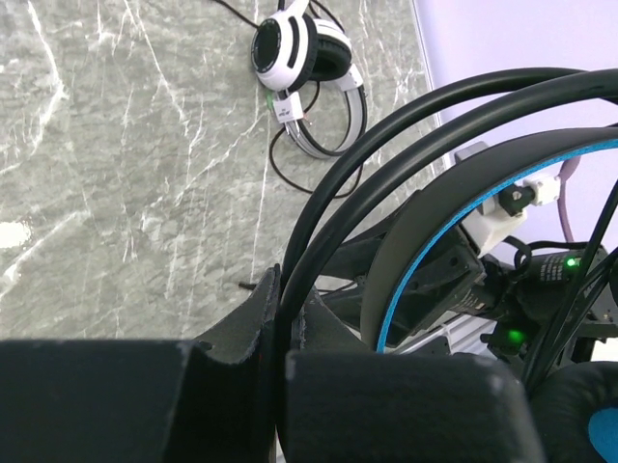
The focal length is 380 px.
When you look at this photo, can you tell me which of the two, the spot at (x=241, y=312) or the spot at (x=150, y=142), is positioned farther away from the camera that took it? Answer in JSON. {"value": "spot at (x=150, y=142)"}
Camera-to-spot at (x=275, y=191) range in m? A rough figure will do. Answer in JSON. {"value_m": 0.54}
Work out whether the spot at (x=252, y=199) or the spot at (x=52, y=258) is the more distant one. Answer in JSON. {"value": "spot at (x=252, y=199)"}
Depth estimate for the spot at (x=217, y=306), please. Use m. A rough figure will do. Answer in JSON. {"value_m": 0.48}
